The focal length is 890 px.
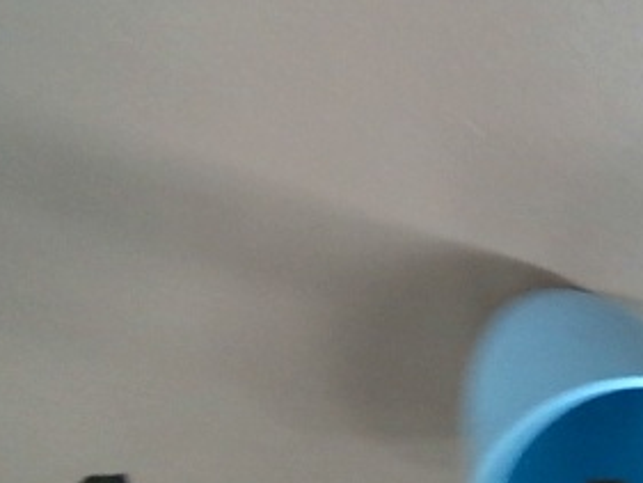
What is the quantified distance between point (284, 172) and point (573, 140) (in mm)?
94

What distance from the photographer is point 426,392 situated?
0.306 m

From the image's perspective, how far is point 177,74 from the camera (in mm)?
284

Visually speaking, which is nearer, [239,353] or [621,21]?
[621,21]

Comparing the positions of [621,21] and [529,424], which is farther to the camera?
[621,21]

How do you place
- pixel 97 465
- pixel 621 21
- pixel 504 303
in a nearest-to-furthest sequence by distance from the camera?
pixel 621 21
pixel 504 303
pixel 97 465

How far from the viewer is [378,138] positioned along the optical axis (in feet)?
0.931

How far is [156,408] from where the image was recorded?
0.315 m

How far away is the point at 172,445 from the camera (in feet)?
1.044

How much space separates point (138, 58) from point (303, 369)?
0.380 feet

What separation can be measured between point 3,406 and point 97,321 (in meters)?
0.047

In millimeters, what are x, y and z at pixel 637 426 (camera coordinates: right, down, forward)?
(104, 61, 285)

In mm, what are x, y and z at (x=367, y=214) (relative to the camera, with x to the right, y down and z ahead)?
(16, -9, 291)

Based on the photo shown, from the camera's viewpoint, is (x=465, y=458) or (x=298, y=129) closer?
(x=298, y=129)

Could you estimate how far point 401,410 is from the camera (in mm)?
308

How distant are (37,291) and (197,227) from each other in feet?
0.194

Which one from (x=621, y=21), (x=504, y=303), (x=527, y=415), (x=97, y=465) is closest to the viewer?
(x=527, y=415)

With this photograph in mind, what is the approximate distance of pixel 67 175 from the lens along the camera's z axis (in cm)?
29.5

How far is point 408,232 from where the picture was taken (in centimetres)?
29.1

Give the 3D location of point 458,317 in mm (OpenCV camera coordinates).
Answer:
(47, 25, 297)

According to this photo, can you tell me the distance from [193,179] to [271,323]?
0.180ft

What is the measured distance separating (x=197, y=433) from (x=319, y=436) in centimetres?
4.2

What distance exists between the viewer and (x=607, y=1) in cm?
26.6
